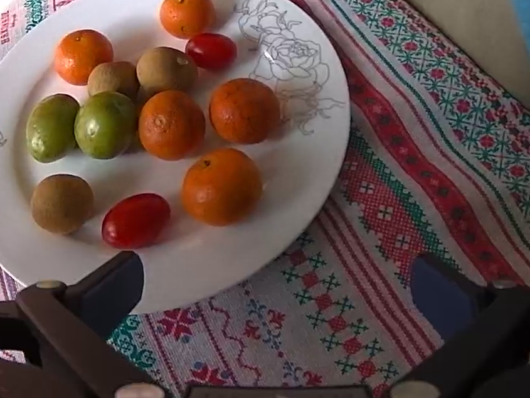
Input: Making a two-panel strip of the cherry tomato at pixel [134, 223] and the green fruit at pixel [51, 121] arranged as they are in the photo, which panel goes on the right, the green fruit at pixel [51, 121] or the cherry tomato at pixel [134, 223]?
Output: The cherry tomato.
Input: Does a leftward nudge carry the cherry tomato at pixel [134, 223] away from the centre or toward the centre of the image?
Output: Away from the centre.
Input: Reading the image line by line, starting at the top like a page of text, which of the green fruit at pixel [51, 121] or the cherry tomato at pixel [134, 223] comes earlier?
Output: The green fruit.
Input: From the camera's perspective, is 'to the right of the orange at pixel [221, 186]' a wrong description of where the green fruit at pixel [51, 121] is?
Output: Yes.
